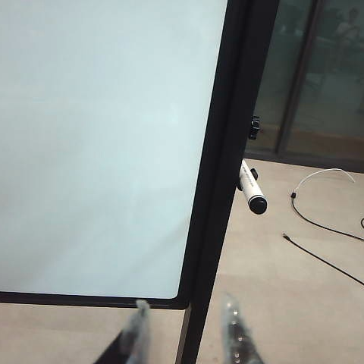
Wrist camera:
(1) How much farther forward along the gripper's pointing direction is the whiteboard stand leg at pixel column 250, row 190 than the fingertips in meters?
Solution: 0.181
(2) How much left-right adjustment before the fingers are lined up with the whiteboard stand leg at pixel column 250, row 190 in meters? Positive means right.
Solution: 0.032
